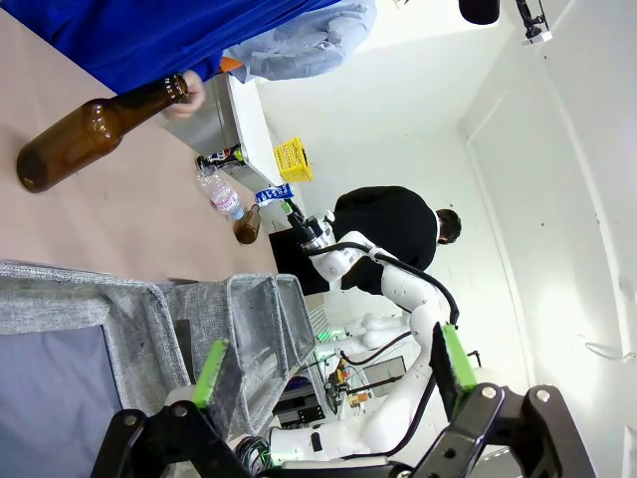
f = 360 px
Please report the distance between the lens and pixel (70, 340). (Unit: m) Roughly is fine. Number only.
0.28
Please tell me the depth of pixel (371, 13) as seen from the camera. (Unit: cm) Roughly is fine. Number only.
103
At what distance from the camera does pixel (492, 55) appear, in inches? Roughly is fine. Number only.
86
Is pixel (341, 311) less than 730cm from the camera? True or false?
true
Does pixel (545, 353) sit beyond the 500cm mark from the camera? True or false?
false
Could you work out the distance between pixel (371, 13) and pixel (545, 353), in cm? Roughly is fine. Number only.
334
